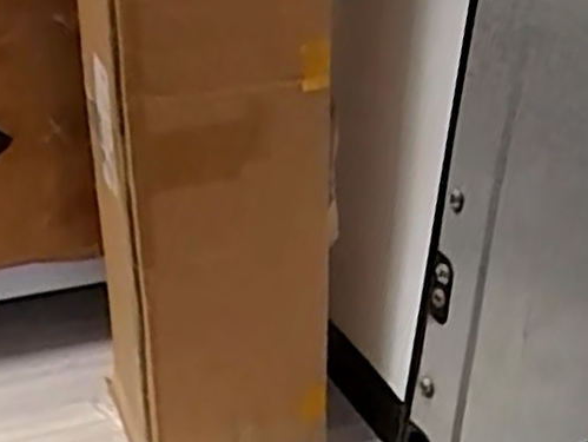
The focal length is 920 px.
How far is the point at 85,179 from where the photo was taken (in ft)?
3.436

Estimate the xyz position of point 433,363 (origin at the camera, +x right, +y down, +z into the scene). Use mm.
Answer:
(49, 51, 329)

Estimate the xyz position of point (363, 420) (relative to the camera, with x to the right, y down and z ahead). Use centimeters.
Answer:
(8.2, 23.5, 108.1)

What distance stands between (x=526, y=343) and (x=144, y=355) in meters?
0.642

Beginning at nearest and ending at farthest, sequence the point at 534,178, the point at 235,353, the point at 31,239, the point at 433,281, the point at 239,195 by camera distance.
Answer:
the point at 534,178 → the point at 433,281 → the point at 239,195 → the point at 235,353 → the point at 31,239

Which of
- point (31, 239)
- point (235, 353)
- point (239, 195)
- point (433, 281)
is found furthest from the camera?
point (31, 239)

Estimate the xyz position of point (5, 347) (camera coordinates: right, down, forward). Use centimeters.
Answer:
(-37.0, 16.1, 115.1)

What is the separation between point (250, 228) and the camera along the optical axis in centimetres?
88.8

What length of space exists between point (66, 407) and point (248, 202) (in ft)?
1.258

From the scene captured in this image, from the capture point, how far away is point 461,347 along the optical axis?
31.5 cm

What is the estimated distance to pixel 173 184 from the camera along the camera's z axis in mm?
826

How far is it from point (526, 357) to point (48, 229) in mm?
869

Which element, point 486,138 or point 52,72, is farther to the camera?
point 52,72

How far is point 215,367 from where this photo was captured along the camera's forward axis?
93.9 cm

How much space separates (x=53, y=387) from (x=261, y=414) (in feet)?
0.931

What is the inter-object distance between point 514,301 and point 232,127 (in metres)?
0.543

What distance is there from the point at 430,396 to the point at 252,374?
0.641 m

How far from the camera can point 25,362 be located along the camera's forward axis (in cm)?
113.4

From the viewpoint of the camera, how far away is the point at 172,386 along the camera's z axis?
3.050 feet

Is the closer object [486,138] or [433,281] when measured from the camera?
[486,138]

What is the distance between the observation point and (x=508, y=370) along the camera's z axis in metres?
0.293

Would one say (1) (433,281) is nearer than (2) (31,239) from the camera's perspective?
Yes

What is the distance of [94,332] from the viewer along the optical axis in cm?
114.2
